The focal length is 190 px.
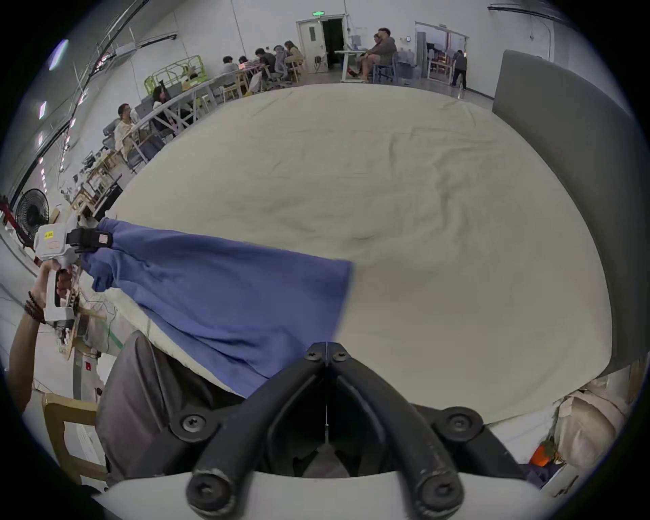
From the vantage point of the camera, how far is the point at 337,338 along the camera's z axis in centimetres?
19.9

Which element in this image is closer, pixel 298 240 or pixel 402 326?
pixel 402 326

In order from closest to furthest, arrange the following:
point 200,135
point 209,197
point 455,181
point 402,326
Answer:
point 402,326 < point 455,181 < point 209,197 < point 200,135

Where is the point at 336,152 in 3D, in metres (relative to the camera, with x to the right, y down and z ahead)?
(0.025, -0.234, 0.377)

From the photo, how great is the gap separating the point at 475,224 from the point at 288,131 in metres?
0.519

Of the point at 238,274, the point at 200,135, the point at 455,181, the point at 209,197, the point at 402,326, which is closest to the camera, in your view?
the point at 402,326

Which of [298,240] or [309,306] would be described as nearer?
[309,306]

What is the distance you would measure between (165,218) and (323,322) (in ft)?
1.454

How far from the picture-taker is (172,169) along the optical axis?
0.504 m

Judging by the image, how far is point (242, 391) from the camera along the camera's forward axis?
0.178 meters

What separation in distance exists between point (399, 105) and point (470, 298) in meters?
0.747

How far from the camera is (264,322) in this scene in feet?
0.722

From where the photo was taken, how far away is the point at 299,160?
1.230 ft

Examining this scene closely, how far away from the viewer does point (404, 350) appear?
0.182m

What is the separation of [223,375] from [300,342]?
11.4cm

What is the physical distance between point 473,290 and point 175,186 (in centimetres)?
71.3

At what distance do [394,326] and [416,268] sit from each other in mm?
80

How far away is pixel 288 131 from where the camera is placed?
0.472 meters

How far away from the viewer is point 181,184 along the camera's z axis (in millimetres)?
420

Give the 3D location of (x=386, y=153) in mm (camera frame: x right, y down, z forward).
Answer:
(131, -228, 360)

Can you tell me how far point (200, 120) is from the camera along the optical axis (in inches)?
34.33

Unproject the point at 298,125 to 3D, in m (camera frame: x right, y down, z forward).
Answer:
(-0.080, -0.409, 0.490)

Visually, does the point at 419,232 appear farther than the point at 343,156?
No
